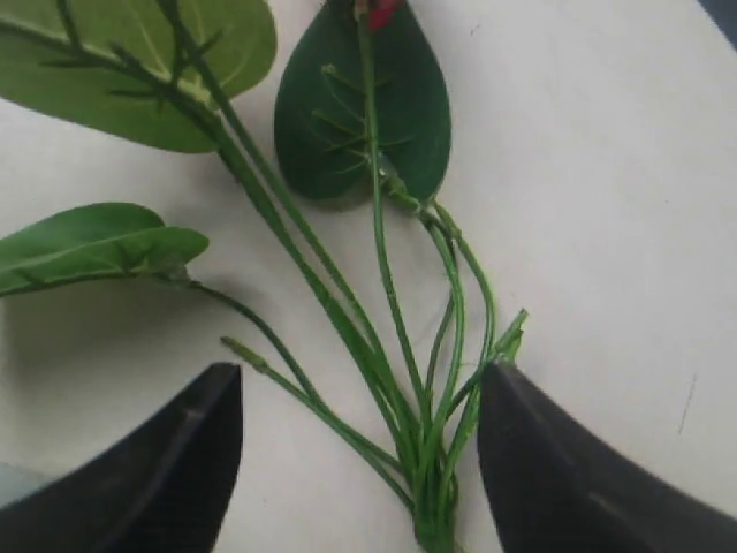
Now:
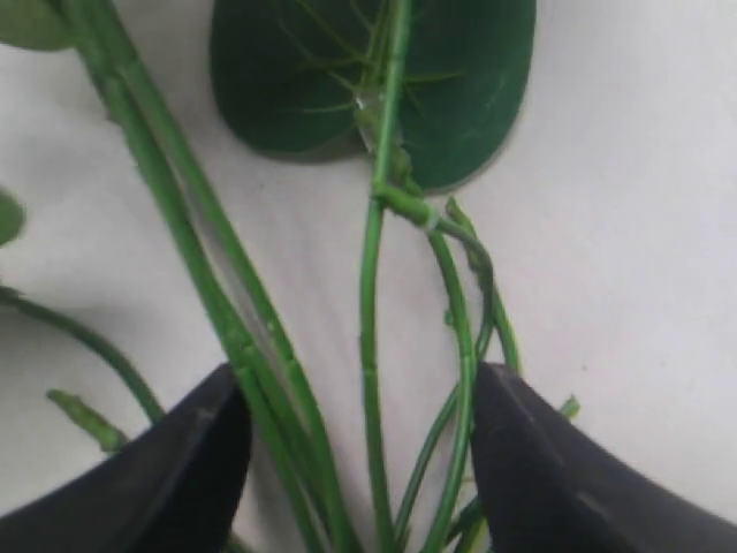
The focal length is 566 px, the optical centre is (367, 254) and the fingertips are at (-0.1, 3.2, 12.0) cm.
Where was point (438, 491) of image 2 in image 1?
[446, 369]
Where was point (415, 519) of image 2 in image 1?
[435, 385]
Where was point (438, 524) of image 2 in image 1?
[447, 392]
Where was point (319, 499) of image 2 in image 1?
[379, 378]
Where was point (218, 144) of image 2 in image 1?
[292, 195]
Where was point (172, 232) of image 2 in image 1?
[278, 237]
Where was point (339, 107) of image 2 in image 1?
[355, 166]
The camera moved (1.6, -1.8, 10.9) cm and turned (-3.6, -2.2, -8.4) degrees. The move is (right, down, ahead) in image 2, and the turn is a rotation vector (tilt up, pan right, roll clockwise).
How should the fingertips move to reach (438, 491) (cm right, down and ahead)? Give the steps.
In image 1: (446, 369)
Lens distortion: small
Without the rotation = (446, 369) rotated by (3.6, 2.2, 8.4) degrees = (452, 345)
Parallax in y = 345 - 491 = -146 px
Pixels from centre = 345 - 254 = 91 px
Depth = (focal length · move down - pixels from centre · move ahead) / parallax = (566 · (-1.8) - 91 · 10.9) / (-146) = (-1018.8 - 991.9) / (-146) = -2010.7 / (-146) = 13.8 cm
Right of the camera = (x - centre x) · depth / focal length = (438 - 367) · 13.8 / 566 = 1.7 cm
Down from the camera = (y - centre y) · depth / focal length = (491 - 254) · 13.8 / 566 = 5.8 cm
From the fingertips = (right, down, depth) - fingertips = (1.7, 5.8, 13.8) - (-0.1, 3.2, 12.0) = (1.8, 2.6, 1.8) cm
Would the fingertips close on that exact spot? no
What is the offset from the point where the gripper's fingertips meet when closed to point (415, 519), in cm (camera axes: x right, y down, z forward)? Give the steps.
In image 1: (435, 385)
Lens distortion: small
Without the rotation = (435, 385) rotated by (3.6, 2.2, 8.4) degrees = (439, 359)
Parallax in y = 359 - 519 = -160 px
Pixels from centre = 359 - 254 = 105 px
Depth = (focal length · move down - pixels from centre · move ahead) / parallax = (566 · (-1.8) - 105 · 10.9) / (-160) = (-1018.8 - 1144.5) / (-160) = -2163.3 / (-160) = 13.5 cm
Right of the camera = (x - centre x) · depth / focal length = (415 - 367) · 13.5 / 566 = 1.1 cm
Down from the camera = (y - centre y) · depth / focal length = (519 - 254) · 13.5 / 566 = 6.3 cm
From the fingertips = (right, down, depth) - fingertips = (1.1, 6.3, 13.5) - (-0.1, 3.2, 12.0) = (1.2, 3.1, 1.5) cm
Would the fingertips close on that exact spot? no
